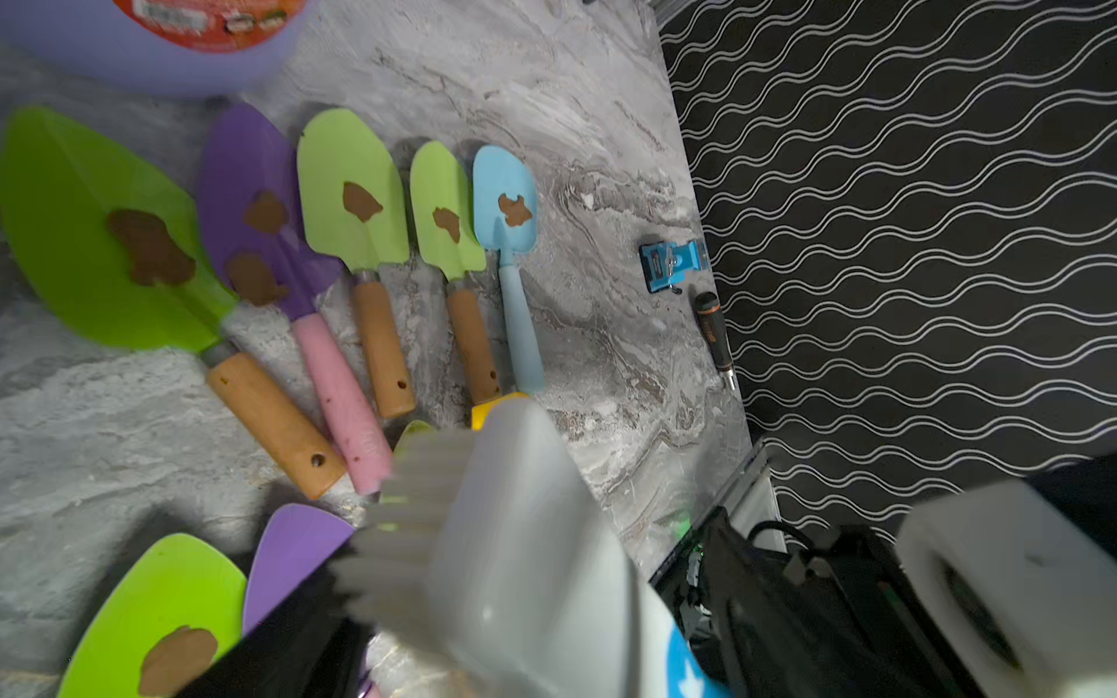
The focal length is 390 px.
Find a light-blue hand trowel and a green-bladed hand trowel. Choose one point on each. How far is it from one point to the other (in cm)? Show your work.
Light-blue hand trowel: pixel (506, 202), depth ≈ 35.5 cm
Green-bladed hand trowel: pixel (351, 187), depth ≈ 26.2 cm
Offset in the image plane ≈ 9.6 cm
Depth offset = 35.5 − 26.2 = 9.3 cm
Distance = √(offset in the image plane² + depth offset²) = √(9.6² + 9.3²) = 13.4 cm
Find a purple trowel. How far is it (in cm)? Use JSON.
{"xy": [262, 255], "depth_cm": 22.1}
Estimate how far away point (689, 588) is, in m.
0.45
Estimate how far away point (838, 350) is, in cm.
59.3
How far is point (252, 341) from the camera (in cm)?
21.8
